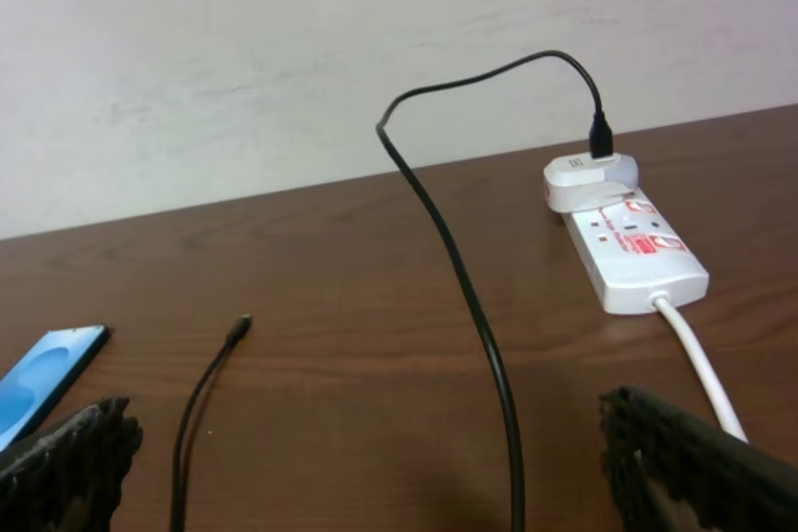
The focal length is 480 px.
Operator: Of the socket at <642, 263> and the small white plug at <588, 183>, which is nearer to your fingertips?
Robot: socket
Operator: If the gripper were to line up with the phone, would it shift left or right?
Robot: left
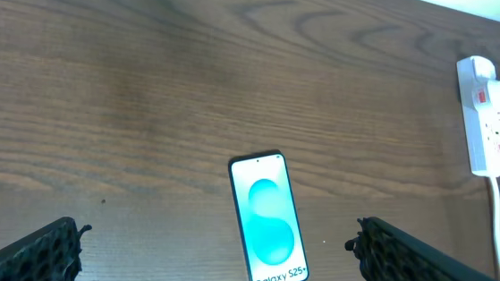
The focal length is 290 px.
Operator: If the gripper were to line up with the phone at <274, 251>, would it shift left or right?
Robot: right
